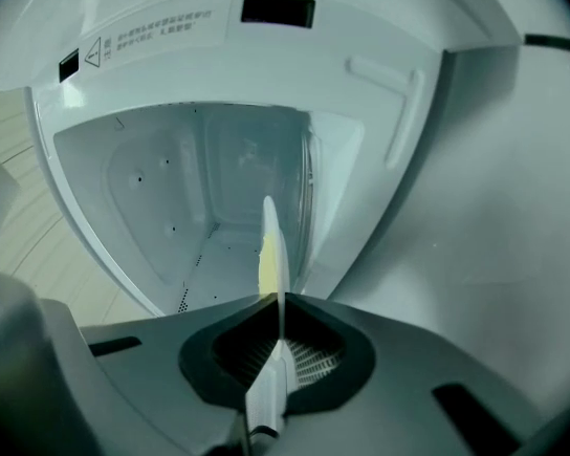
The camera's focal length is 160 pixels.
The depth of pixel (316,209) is 4.4 in.
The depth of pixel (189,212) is 11.1 in.
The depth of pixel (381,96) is 1.6 in.
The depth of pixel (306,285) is 4.9 in.
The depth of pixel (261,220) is 15.8 in.
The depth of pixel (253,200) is 14.4 in.
